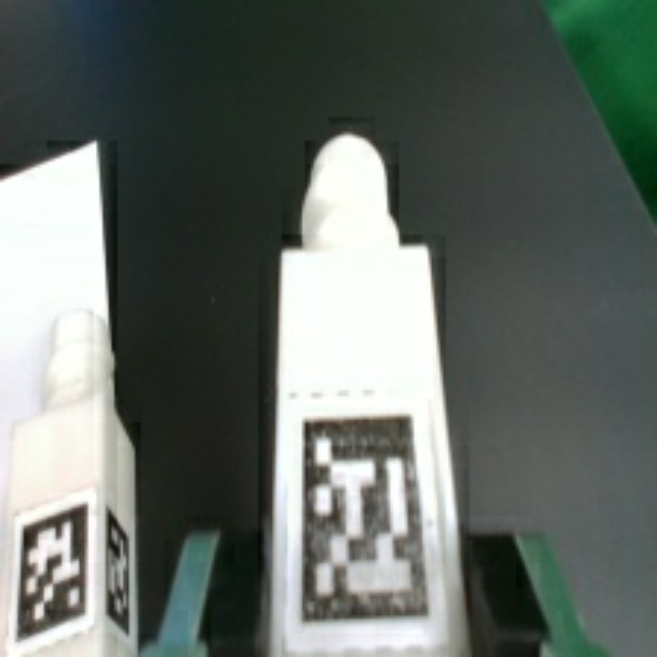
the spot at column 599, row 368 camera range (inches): 8
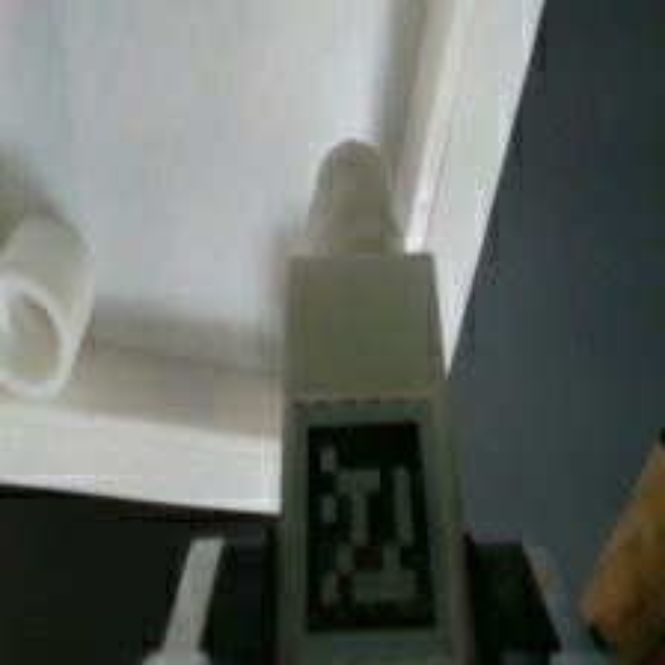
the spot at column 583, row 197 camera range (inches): 8
